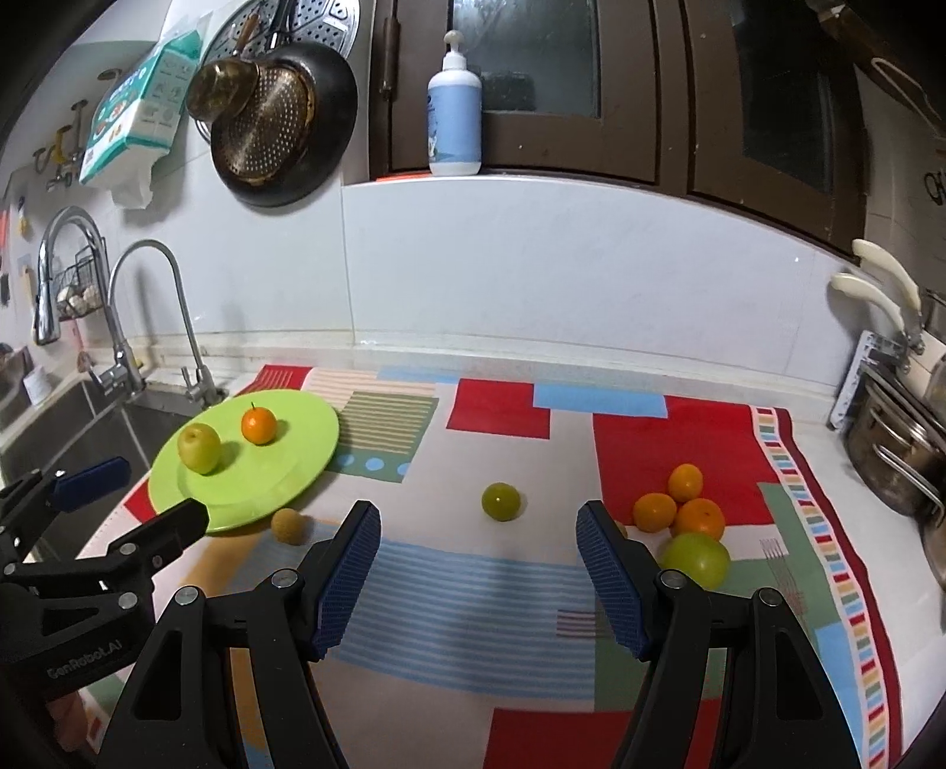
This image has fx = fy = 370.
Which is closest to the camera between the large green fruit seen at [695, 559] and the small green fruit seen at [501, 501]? large green fruit
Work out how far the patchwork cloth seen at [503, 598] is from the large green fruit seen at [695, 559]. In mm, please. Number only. 127
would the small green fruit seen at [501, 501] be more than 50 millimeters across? No.
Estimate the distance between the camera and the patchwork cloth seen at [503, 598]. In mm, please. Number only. 214
